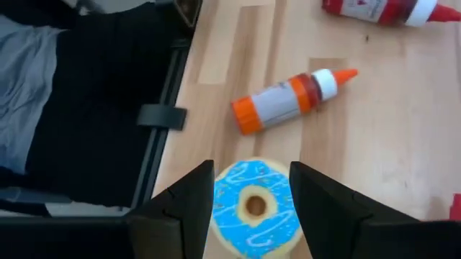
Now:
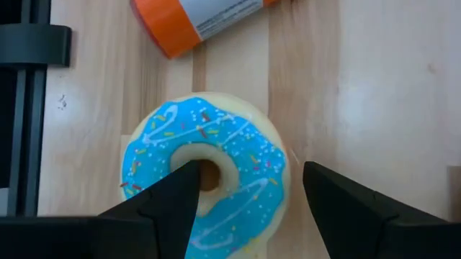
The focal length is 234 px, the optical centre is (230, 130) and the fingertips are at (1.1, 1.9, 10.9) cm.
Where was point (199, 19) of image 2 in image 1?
[266, 118]
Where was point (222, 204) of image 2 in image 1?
[266, 221]
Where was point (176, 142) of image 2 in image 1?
[244, 183]
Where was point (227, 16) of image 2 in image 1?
[279, 118]
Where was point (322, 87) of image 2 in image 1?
[332, 163]
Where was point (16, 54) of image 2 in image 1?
[152, 120]
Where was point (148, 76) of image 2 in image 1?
[227, 144]
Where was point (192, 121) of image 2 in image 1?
[255, 173]
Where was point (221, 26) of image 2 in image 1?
[275, 122]
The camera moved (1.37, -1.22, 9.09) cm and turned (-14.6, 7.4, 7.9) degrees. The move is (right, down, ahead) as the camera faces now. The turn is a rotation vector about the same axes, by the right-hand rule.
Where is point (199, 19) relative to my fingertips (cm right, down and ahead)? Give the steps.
Same point in image 1: (266, 118)
Lens distortion: small
Corrected for the turn = (266, 118) rotated by (14.6, -7.4, -7.9) degrees = (230, 54)
Shift in y = 54 − 19 = 35 px
Pixels from centre = 54 − 130 = -76 px
Depth = (focal length × move down − pixels from centre × move ahead) / shift = (234 × (-1.22) − (-76) × 9.09) / 35 = (-285.48 − (-690.84)) / 35 = 405.36 / 35 = 11.6 cm
Right of the camera = (x − centre x) × depth / focal length = (199 − 230) × 11.6 / 234 = -1.5 cm
Down from the camera = (y − centre y) × depth / focal length = (19 − 130) × 11.6 / 234 = -5.5 cm
From the fingertips = (right, down, depth) − fingertips = (-1.5, -5.5, 11.6) − (1.1, 1.9, 10.9) = (-2.6, -7.4, 0.7) cm
Between the fingers? no
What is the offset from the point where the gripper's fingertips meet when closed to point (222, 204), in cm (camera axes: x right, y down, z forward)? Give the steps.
Same point in image 1: (266, 221)
Lens distortion: small
Corrected for the turn = (266, 221) rotated by (14.6, -7.4, -7.9) degrees = (242, 153)
Shift in y = 153 − 204 = -51 px
Pixels from centre = 153 − 130 = 23 px
Depth = (focal length × move down − pixels from centre × move ahead) / shift = (234 × (-1.22) − 23 × 9.09) / (-51) = (-285.48 − 209.07) / (-51) = -494.55 / (-51) = 9.7 cm
Right of the camera = (x − centre x) × depth / focal length = (222 − 230) × 9.7 / 234 = -0.3 cm
Down from the camera = (y − centre y) × depth / focal length = (204 − 130) × 9.7 / 234 = 3.1 cm
From the fingertips = (right, down, depth) − fingertips = (-0.3, 3.1, 9.7) − (1.1, 1.9, 10.9) = (-1.4, 1.2, -1.2) cm
Between the fingers? yes
